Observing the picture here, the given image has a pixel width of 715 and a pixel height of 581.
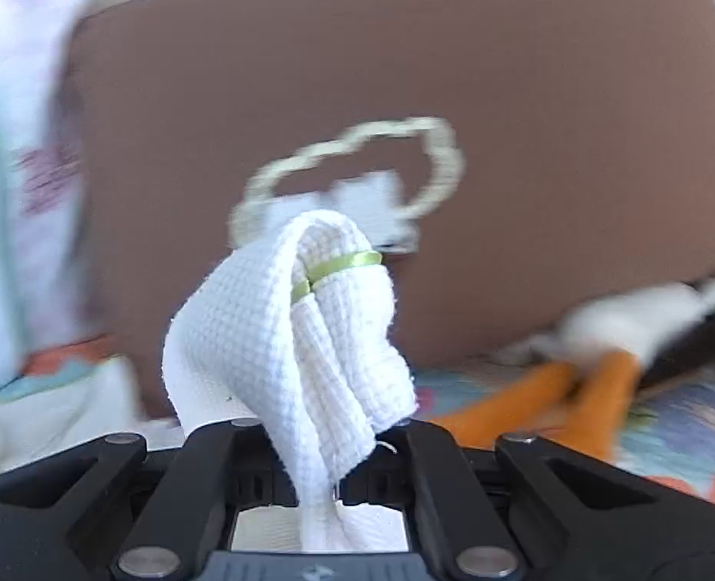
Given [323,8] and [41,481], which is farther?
[323,8]

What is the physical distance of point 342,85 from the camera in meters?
0.38

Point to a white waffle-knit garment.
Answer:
(300, 325)

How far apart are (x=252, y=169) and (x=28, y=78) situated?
218mm

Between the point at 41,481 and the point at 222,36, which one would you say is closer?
the point at 41,481

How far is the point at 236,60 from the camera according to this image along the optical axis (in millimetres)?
381

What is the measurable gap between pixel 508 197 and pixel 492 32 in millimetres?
125

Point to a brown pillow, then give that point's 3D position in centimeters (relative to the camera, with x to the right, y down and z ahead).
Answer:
(424, 94), at (4.8, -13.6, 38.1)

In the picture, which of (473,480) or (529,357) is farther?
(529,357)

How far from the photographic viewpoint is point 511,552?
0.211 ft

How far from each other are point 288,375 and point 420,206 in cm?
29.8

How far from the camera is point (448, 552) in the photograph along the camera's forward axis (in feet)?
0.21

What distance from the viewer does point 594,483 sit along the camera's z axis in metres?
0.08

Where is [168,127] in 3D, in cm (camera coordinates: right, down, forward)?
(-13.4, -11.6, 38.1)

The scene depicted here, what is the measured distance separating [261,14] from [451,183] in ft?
0.62

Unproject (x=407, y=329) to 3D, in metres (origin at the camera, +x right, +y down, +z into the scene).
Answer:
(0.036, 0.028, 0.414)

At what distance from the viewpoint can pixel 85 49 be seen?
0.40 metres

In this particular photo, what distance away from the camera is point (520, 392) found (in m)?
0.41

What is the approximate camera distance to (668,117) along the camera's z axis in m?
0.42
